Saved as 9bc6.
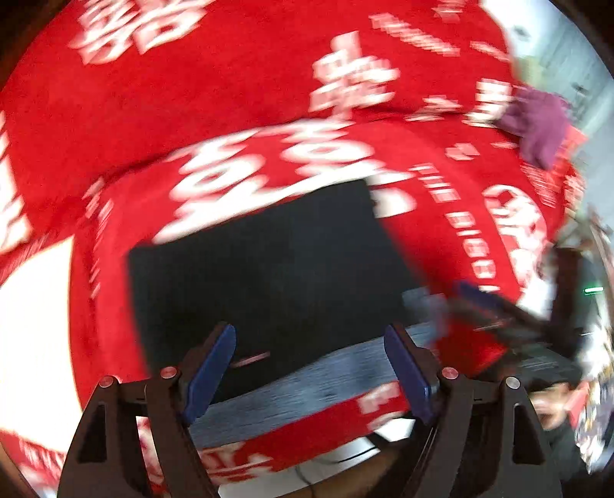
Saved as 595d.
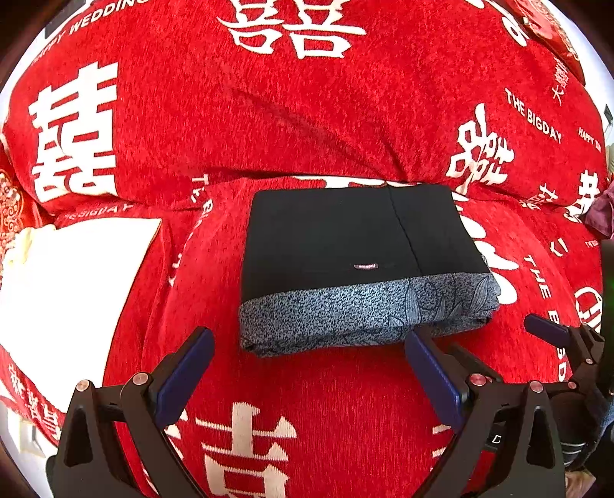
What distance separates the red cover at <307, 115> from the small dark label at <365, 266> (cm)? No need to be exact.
25 cm.
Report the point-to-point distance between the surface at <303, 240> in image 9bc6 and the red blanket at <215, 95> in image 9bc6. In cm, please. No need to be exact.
29 cm.
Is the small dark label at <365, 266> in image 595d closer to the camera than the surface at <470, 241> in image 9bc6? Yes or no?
Yes.
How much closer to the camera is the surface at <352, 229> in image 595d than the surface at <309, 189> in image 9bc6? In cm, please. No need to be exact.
8 cm.
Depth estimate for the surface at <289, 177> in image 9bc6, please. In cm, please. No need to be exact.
35 cm.
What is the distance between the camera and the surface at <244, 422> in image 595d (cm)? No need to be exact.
17 cm.
